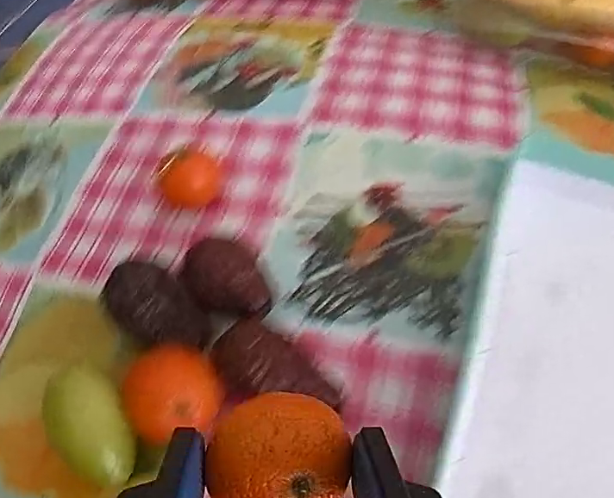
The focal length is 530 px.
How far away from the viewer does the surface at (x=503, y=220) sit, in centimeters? 21.1 cm.
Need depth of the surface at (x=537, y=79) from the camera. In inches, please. 12.0 in.
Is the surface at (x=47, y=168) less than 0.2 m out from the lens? No.
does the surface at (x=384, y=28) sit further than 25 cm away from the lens Yes.
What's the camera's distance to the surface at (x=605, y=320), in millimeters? 208 mm.
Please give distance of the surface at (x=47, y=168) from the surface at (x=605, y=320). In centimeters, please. 32.4 cm.
